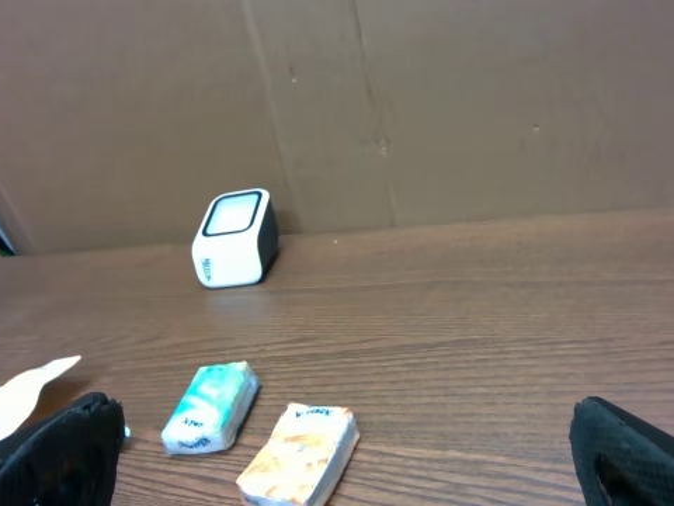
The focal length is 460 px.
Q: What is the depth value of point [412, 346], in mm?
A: ~402 mm
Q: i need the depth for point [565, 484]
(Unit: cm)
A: ~25.8 cm
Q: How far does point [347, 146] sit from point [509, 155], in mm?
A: ~211 mm
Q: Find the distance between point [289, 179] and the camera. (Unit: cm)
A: ~67.6 cm
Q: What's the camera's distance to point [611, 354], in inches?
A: ~13.3 in
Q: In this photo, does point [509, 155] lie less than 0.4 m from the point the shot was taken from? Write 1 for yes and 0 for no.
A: 0
